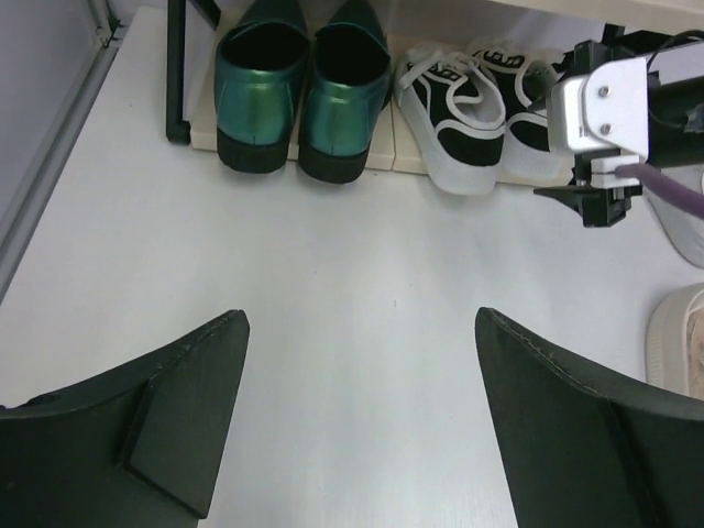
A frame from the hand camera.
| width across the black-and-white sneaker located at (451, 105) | 9.8 centimetres. |
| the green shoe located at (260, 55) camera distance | 42.7 centimetres. |
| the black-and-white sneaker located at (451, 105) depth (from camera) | 43.4 centimetres. |
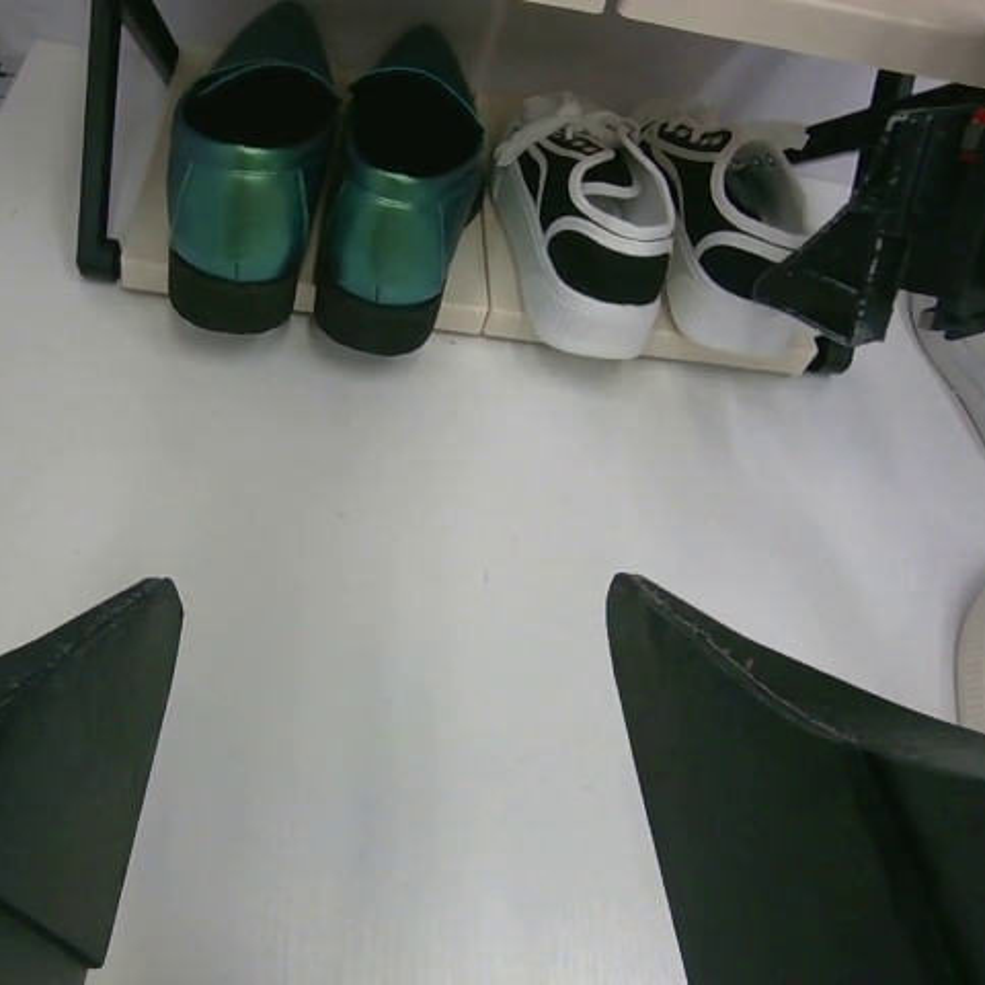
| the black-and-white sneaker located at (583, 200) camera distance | 44.9 centimetres. |
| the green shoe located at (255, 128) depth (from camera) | 43.7 centimetres. |
